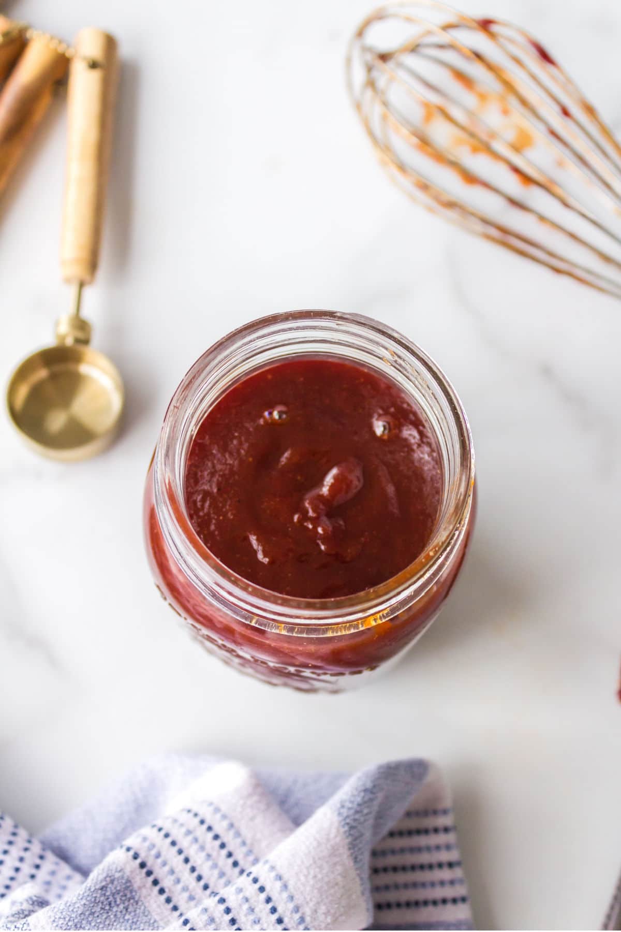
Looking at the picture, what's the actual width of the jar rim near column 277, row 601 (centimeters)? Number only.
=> 7.6
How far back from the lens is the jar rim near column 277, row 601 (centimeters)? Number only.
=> 33.8
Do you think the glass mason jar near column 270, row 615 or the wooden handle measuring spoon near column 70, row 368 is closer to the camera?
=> glass mason jar
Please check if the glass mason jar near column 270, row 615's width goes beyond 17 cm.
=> No.
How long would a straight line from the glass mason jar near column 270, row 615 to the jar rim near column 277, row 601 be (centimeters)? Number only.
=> 0.7
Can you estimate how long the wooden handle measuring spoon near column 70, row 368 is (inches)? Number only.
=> 5.3
